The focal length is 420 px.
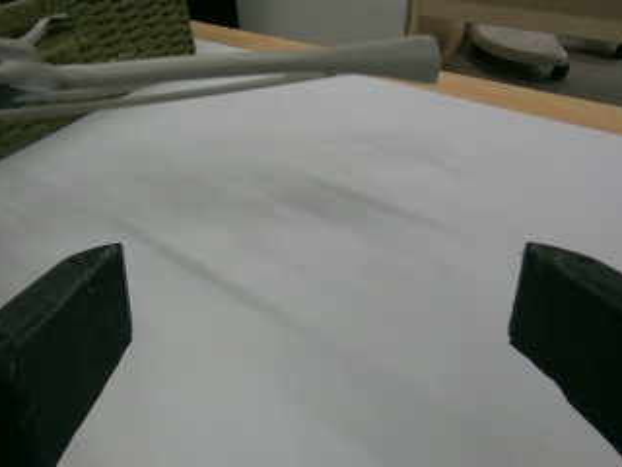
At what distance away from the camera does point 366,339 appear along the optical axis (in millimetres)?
246

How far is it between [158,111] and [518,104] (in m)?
0.379

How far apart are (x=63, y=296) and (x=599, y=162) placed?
39.9 cm

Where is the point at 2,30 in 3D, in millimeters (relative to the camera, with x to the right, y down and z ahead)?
(-277, -183, 359)

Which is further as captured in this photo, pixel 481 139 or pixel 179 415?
pixel 481 139

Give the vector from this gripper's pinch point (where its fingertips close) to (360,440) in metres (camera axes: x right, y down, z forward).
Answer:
(0.023, 0.094, 0.094)

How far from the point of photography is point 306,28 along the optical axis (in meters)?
1.615

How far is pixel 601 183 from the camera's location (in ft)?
1.095

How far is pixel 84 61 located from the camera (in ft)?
1.403

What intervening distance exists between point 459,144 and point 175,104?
0.298 m

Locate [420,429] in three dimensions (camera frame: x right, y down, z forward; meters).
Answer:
(0.053, 0.096, 0.210)

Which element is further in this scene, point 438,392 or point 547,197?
point 547,197

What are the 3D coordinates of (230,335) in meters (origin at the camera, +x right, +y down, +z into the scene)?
(-0.048, 0.061, 0.249)

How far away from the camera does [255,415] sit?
216 millimetres

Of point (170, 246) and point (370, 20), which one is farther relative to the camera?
point (370, 20)

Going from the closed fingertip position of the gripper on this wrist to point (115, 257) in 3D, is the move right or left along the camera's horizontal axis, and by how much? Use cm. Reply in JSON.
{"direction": "left", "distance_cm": 4.1}

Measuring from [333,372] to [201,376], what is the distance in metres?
0.073

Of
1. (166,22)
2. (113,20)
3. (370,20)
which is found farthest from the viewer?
(370,20)

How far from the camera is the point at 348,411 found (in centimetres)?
21.7

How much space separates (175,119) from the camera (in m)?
0.433

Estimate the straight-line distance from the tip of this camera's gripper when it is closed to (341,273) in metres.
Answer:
0.170

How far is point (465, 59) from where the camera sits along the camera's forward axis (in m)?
1.829

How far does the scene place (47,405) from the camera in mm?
62

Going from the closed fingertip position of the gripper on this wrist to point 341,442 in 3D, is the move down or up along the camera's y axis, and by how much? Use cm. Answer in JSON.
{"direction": "down", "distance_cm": 9.5}

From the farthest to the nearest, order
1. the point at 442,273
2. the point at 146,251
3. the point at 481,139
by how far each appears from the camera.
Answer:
the point at 481,139
the point at 146,251
the point at 442,273

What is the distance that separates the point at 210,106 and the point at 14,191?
8.16 inches

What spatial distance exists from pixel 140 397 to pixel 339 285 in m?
0.134
